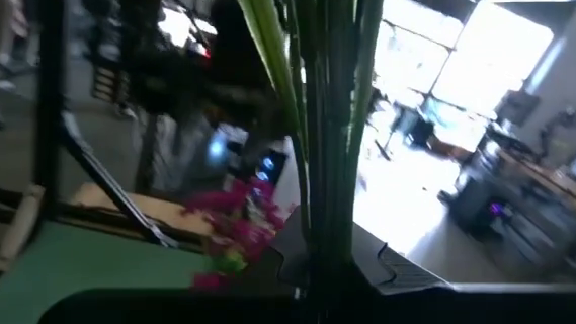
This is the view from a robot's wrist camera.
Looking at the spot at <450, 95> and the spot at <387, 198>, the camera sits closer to the spot at <387, 198>.
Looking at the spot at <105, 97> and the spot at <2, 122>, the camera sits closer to the spot at <105, 97>.
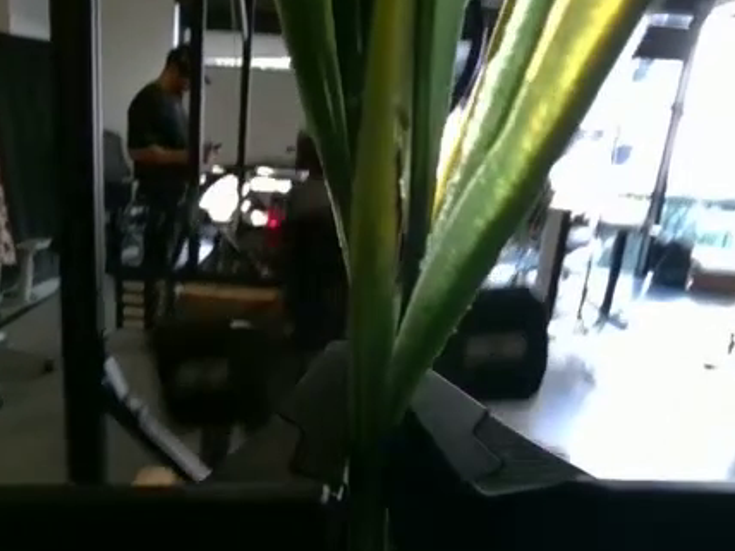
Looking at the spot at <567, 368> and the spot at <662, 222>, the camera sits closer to the spot at <567, 368>.
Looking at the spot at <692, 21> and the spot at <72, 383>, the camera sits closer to the spot at <72, 383>.
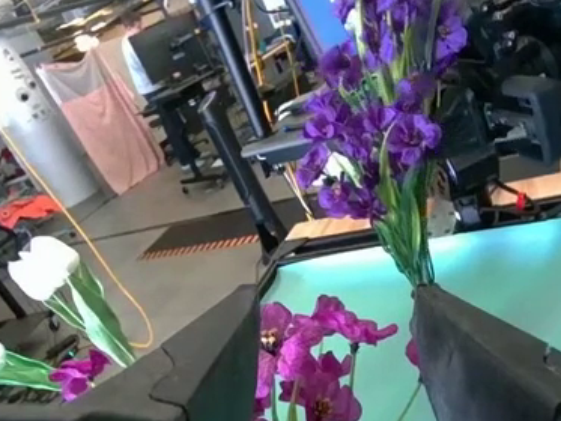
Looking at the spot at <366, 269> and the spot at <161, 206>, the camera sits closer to the spot at <366, 269>.
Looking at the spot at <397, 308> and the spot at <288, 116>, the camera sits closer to the spot at <397, 308>.
